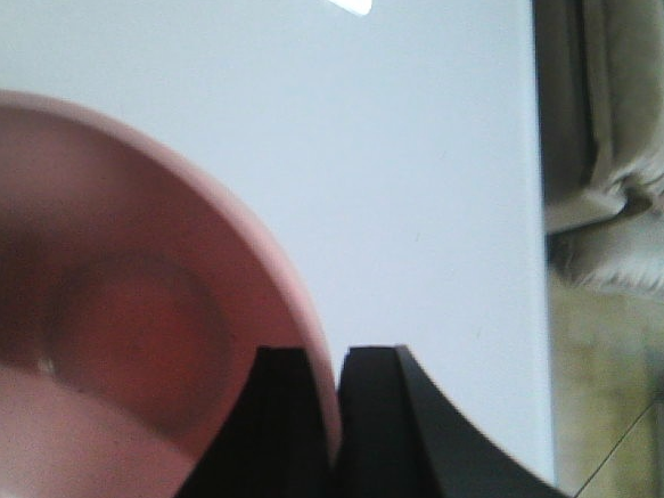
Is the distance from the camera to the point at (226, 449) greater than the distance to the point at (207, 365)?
No
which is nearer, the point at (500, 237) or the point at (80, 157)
The point at (80, 157)
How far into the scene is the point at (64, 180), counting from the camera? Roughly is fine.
144 mm
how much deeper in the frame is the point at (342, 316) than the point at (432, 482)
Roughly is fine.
325 mm
